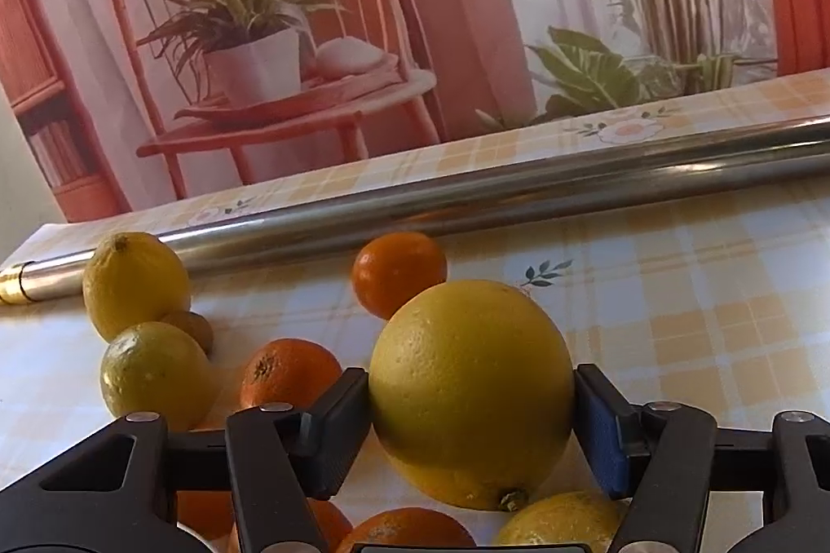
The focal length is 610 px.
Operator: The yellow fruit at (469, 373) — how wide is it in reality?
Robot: 4.3 centimeters
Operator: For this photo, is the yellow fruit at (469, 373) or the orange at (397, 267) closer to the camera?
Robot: the yellow fruit
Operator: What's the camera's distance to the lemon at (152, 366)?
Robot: 20.5 centimeters
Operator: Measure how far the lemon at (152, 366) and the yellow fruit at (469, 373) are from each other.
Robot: 15.0 centimeters
